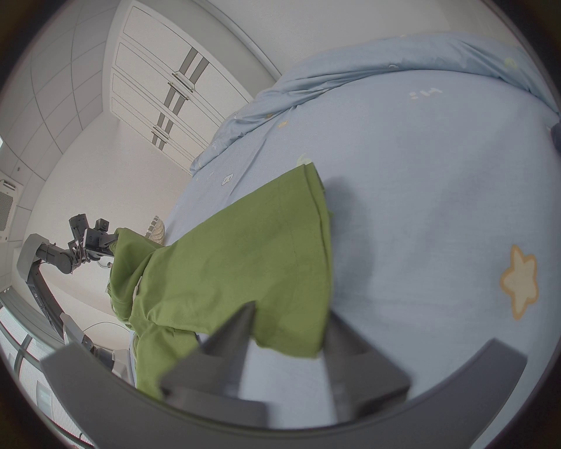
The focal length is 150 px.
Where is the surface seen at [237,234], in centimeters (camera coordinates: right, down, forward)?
(-4.5, 1.0, 16.3)

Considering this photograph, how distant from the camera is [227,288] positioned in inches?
6.03

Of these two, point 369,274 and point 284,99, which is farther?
point 284,99

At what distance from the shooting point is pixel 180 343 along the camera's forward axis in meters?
0.152

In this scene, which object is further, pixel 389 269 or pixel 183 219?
pixel 183 219

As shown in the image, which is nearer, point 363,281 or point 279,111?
point 363,281

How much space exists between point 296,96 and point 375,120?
32.5 centimetres

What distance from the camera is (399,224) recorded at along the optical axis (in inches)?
3.10

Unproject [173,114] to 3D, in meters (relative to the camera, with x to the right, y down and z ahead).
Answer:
(-1.002, -1.045, 1.046)

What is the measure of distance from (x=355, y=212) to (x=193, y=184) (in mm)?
831

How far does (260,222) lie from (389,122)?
178 mm

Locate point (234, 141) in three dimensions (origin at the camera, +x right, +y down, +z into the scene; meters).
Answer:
(-0.200, -0.374, 0.616)

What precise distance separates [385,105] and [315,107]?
0.581 ft

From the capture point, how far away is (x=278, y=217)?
142 millimetres

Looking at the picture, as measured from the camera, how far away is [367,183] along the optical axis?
108 mm

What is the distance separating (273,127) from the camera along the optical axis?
36.3 centimetres

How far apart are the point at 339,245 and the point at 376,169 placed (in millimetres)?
72

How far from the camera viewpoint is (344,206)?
0.112m

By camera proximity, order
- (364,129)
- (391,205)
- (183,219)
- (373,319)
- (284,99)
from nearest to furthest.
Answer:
(373,319) → (391,205) → (364,129) → (284,99) → (183,219)

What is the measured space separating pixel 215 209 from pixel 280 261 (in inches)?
8.44

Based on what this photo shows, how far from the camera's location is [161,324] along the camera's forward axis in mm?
180

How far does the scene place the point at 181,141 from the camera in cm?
136.6

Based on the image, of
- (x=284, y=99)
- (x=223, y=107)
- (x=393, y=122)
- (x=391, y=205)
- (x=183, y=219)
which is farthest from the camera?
(x=223, y=107)
